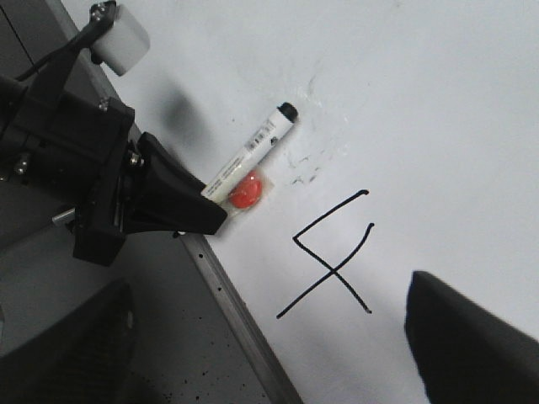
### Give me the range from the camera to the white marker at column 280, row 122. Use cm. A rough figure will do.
28 cm, roughly.

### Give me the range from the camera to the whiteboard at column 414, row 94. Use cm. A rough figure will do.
24 cm, roughly.

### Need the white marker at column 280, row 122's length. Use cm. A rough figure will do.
Roughly 9 cm.

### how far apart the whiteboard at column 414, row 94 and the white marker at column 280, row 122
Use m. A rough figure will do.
Around 0.09 m.

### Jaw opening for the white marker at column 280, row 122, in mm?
Approximately 15 mm.

